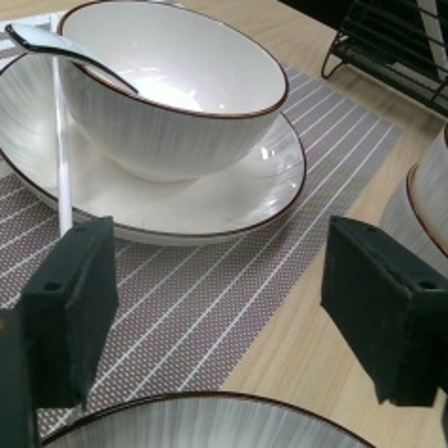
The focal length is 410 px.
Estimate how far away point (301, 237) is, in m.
0.245
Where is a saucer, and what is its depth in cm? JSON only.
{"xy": [203, 210], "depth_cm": 22.7}
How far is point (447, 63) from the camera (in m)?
0.383
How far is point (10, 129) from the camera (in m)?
0.216
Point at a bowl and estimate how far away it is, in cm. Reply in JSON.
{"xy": [176, 131], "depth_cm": 17.1}
